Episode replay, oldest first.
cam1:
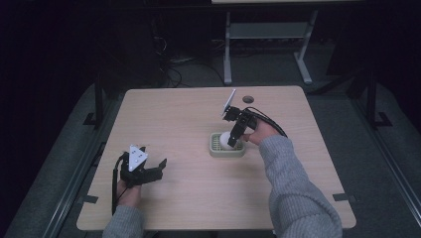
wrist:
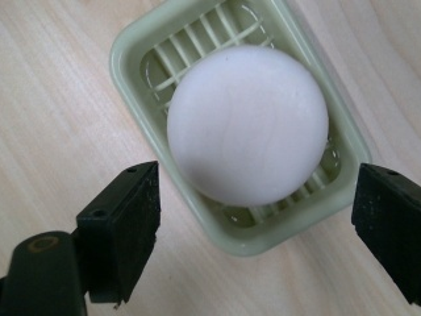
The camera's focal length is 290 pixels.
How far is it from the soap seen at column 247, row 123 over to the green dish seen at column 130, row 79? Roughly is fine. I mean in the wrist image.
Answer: 6 centimeters
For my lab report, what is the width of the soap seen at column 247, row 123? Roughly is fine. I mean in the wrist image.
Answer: 6 centimeters
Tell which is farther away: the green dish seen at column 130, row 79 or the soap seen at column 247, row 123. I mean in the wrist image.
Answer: the green dish
